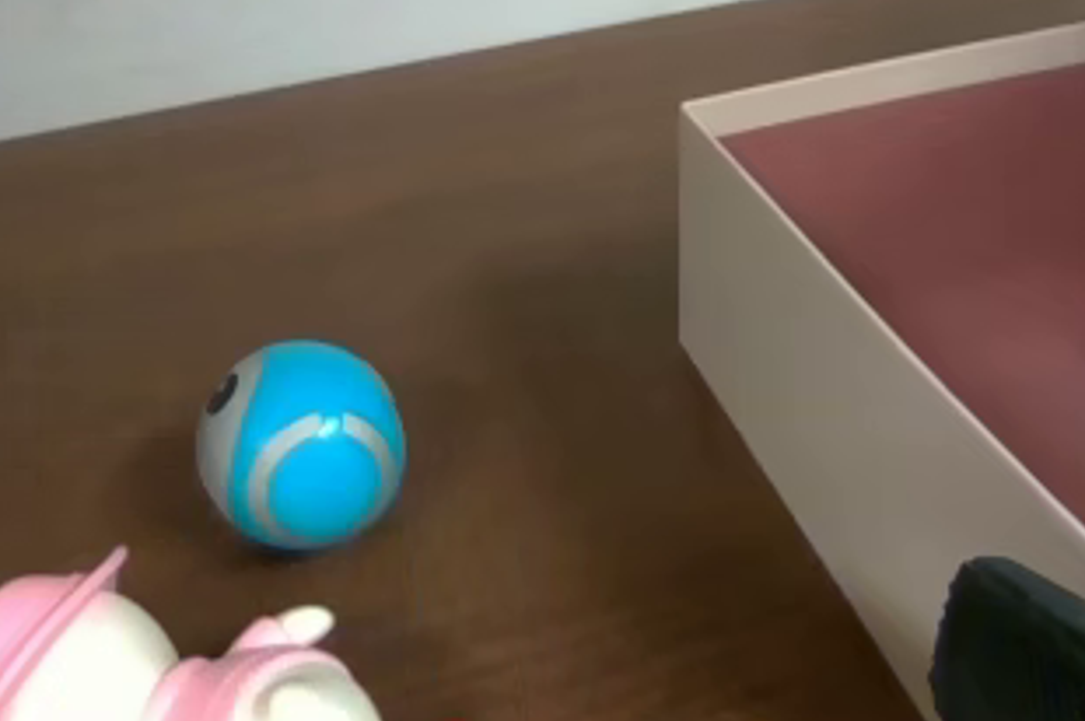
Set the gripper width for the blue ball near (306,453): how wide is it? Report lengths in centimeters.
5.7 cm
